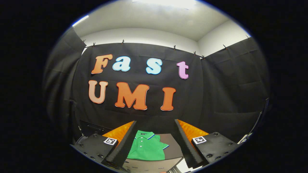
### Can you tell how far the spot at [208, 84] is from the camera?
approximately 103 cm

### Estimate the distance from the camera to the black cloth wall seen at [216, 91].
approximately 86 cm

### If I'm looking through this camera, how far away is the spot at [155, 58]?
approximately 104 cm

### How far is the spot at [208, 84] to the black cloth wall seen at [216, 91]?
approximately 20 cm

### depth from camera for the spot at [101, 76]
approximately 82 cm

### distance camera the spot at [96, 56]
approximately 84 cm

### Judging from the image, how far is the spot at [207, 77] from the spot at [96, 56]?
approximately 184 cm

